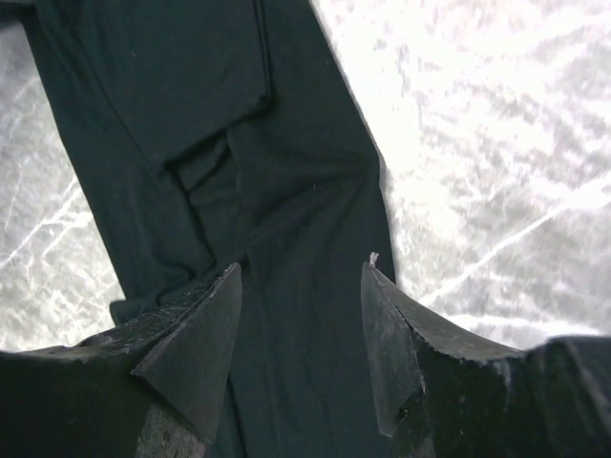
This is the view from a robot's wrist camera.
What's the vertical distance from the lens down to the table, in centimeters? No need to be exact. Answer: roughly 28 cm
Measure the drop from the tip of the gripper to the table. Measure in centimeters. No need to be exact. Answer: roughly 15 cm
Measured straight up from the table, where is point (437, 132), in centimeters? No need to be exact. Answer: roughly 0 cm
